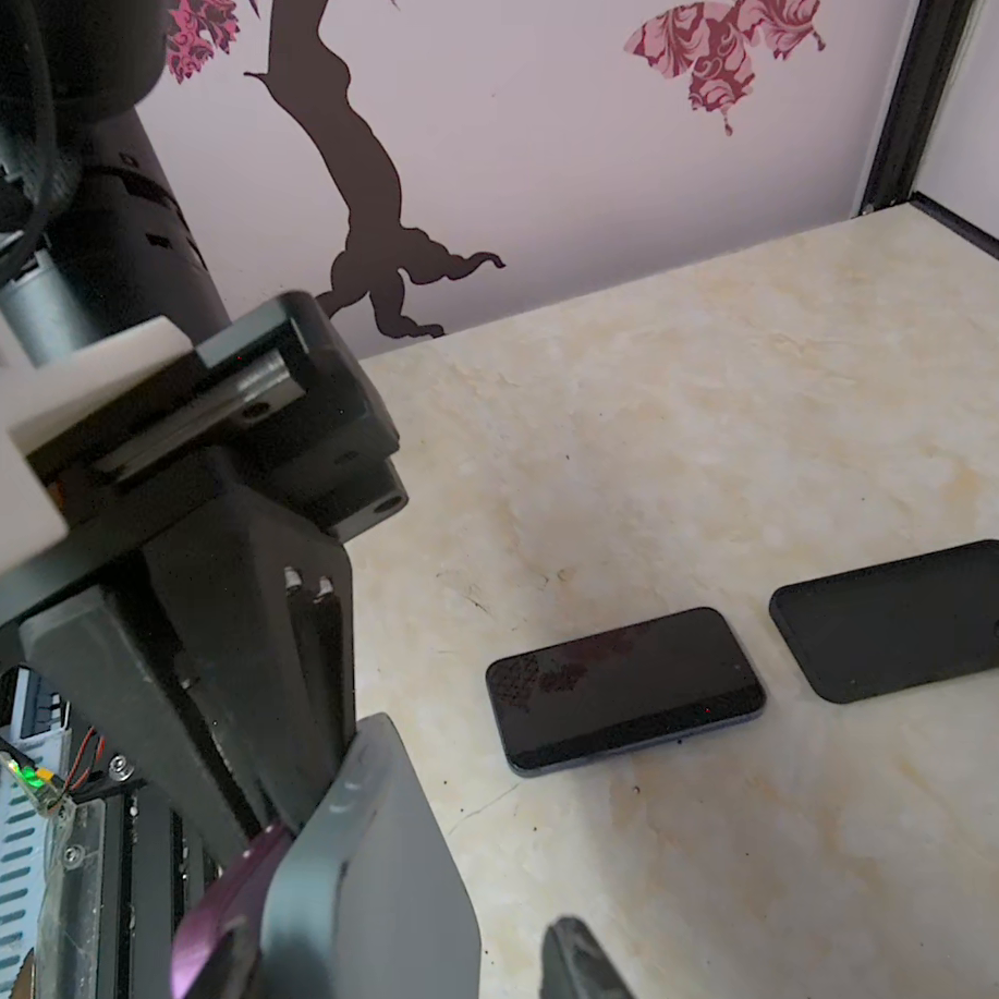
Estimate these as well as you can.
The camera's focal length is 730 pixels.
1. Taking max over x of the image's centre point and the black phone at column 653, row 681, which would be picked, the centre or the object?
The object
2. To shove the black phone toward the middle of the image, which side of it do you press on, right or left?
Right
